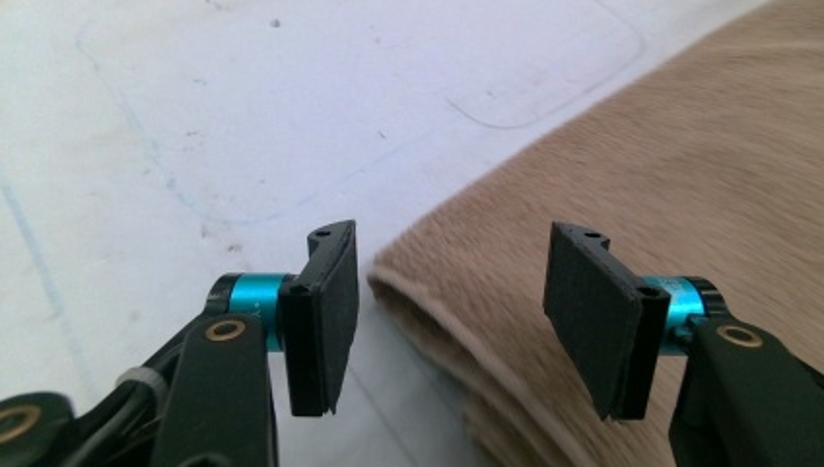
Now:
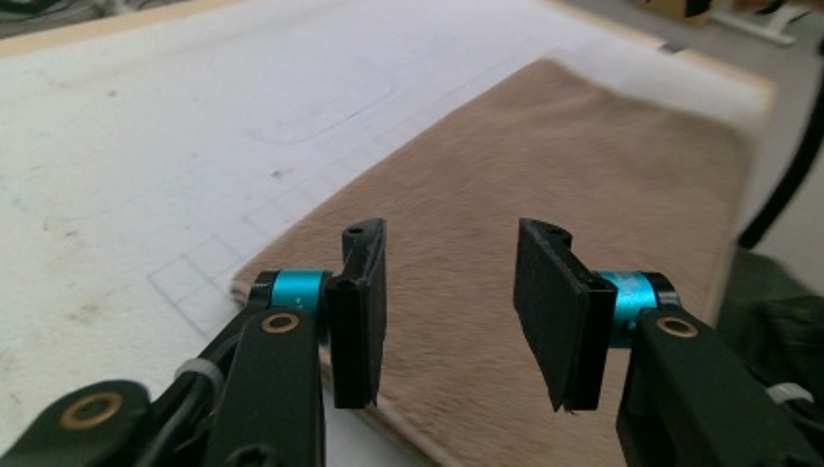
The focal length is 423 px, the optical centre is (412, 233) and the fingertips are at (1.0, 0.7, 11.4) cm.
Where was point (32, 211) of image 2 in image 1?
[188, 202]
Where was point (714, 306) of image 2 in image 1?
out of view
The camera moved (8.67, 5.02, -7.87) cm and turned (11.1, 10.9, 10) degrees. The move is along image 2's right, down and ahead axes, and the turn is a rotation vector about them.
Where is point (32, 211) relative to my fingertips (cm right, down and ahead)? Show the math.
In image 1: (188, 202)
Lens distortion: small
Corrected for the turn = (188, 202) rotated by (-11.1, -10.9, -10) degrees = (73, 339)
Disparity in y = 339 - 211 = 128 px
Pixels from centre = 339 - 233 = 106 px
Depth = (focal length · move down - pixels from centre · move ahead) / disparity = (423 · 5.02 - 106 · (-7.87)) / 128 = (2123.46 - (-834.22)) / 128 = 2957.68 / 128 = 23.1 cm
Right of the camera ≈ -21.0 cm
Down from the camera ≈ -1.2 cm
Offset = (right, down, depth) - fingertips = (-21.0, -1.2, 23.1) - (1.0, 0.7, 11.4) = (-22.0, -1.9, 11.7) cm
Is that point where the fingertips would close? no
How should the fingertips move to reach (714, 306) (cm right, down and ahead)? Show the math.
In image 1: out of view, so can't triangulate
Estimated depth ≈ 25.4 cm
Right of the camera ≈ 18.3 cm
Down from the camera ≈ 4.4 cm
Offset = (right, down, depth) - fingertips = (18.3, 4.4, 25.4) - (1.0, 0.7, 11.4) = (17.3, 3.7, 14.0) cm
Is that point where the fingertips would close? no
